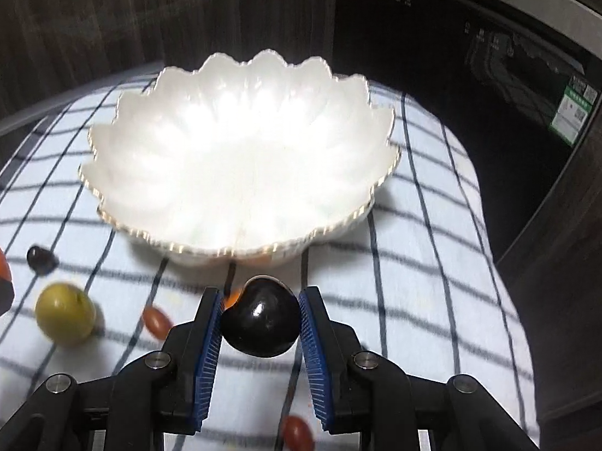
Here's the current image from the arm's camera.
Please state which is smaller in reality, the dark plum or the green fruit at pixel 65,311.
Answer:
the dark plum
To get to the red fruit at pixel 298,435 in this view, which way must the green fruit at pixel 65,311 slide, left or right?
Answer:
right
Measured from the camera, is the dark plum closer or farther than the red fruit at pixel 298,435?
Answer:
closer
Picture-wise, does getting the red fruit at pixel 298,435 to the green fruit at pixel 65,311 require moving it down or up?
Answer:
up
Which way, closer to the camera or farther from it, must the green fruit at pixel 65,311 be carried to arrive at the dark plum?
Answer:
closer
